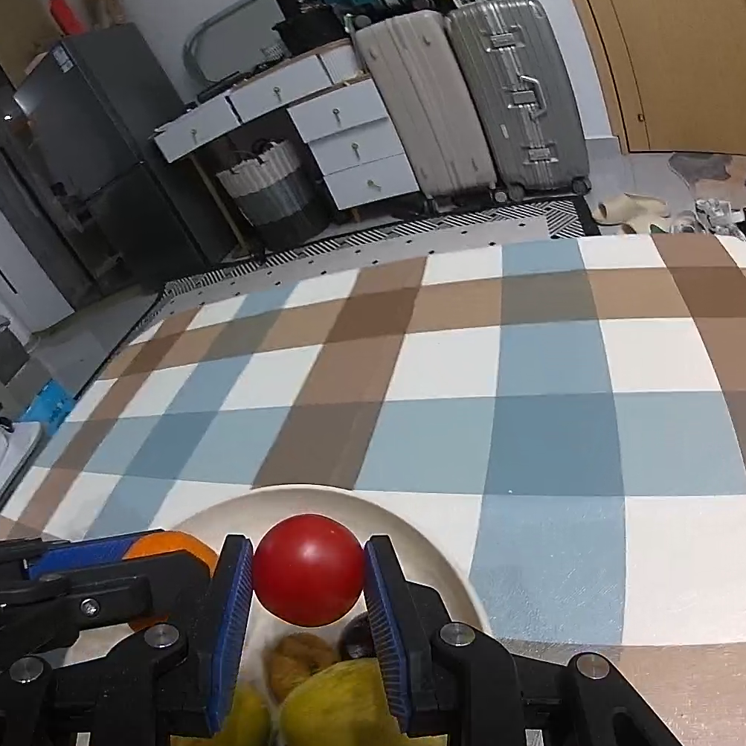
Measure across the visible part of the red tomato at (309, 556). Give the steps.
Real size ≈ 3.3 cm
Opposite edges: (309, 513), (309, 627)
Size in pixels = 627 - 513 = 114 px
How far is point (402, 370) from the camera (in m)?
0.280
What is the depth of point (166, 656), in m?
0.072
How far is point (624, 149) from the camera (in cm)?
157.4
